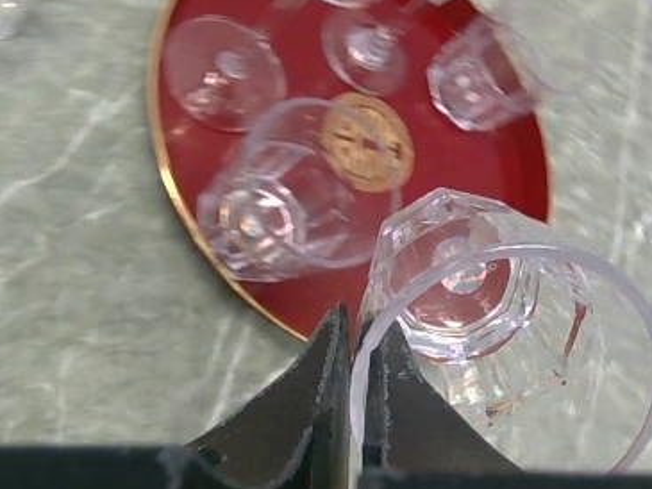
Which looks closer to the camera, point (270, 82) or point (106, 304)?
point (106, 304)

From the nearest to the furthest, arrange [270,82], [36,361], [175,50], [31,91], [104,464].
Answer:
[104,464], [36,361], [31,91], [175,50], [270,82]

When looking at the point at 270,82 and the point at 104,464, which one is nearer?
the point at 104,464

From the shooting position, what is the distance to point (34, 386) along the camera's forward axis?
33.9 cm

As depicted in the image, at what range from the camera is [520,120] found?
53.5 centimetres

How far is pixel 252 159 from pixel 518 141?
0.770 feet

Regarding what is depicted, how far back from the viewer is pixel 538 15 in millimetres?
601

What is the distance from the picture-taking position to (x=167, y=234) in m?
0.39

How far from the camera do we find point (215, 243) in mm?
379

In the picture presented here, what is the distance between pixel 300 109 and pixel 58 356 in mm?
202

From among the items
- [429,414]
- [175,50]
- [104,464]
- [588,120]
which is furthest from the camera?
[588,120]

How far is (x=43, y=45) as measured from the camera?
0.38m

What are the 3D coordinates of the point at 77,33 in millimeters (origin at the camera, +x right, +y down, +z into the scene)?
(-133, -114, 391)

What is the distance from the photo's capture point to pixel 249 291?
1.301ft

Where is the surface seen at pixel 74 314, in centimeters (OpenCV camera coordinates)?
(-12.2, 3.5, 35.5)

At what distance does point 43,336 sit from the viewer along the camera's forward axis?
34.6 centimetres

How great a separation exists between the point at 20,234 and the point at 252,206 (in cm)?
12.0

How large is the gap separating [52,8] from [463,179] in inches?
11.15

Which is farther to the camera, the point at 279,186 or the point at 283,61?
the point at 283,61

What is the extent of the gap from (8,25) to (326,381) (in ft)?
1.11

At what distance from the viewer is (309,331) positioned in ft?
1.35

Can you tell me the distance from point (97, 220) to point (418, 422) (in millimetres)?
314

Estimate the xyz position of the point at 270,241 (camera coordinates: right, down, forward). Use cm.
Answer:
(-3.1, -0.2, 40.6)
